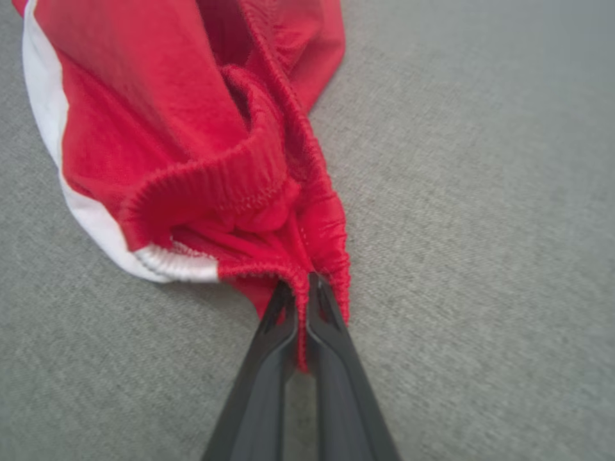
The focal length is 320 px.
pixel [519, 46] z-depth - 0.182 m
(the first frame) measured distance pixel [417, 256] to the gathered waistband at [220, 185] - 0.070 m
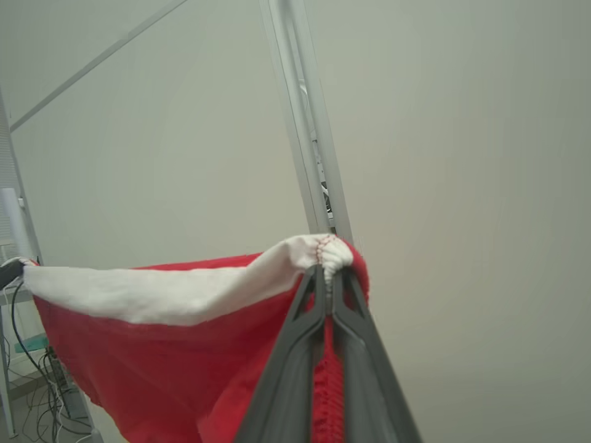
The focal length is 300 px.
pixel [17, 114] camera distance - 0.861 m
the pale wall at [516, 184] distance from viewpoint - 0.391 m
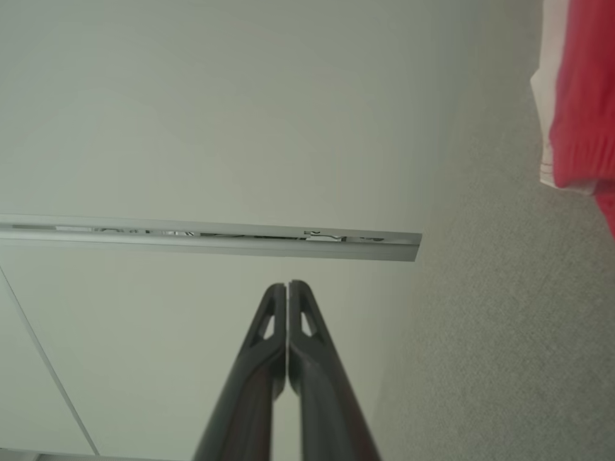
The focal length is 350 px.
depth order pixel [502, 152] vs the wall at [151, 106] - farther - the wall at [151, 106]
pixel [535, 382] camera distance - 0.198 m
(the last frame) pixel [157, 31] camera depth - 0.569 m
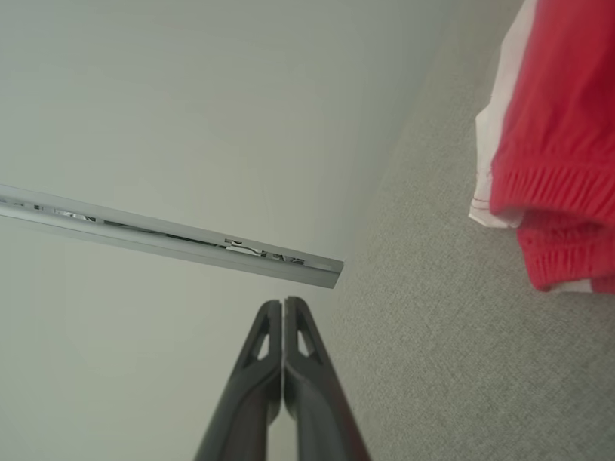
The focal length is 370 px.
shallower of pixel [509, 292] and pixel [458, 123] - pixel [509, 292]
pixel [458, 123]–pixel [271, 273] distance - 0.567 m
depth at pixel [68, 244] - 0.681 m
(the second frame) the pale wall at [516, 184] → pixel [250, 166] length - 0.432 m
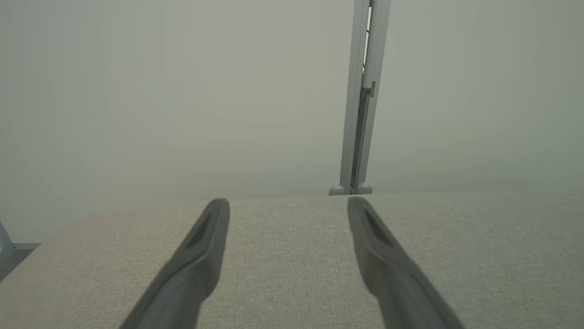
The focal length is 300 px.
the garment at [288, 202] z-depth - 0.471 m
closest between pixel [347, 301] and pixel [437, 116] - pixel [347, 301]
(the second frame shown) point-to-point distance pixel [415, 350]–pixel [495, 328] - 0.136 m
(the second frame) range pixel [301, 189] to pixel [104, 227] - 0.525 m
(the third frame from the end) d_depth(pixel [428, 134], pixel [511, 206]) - 0.436 m
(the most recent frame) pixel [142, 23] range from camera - 0.622 m
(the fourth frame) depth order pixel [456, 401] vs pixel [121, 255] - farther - pixel [121, 255]
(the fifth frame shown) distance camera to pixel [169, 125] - 0.710 m
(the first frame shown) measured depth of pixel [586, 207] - 0.120 m
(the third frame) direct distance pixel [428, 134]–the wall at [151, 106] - 0.506 m
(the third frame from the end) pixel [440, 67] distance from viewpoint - 0.622 m
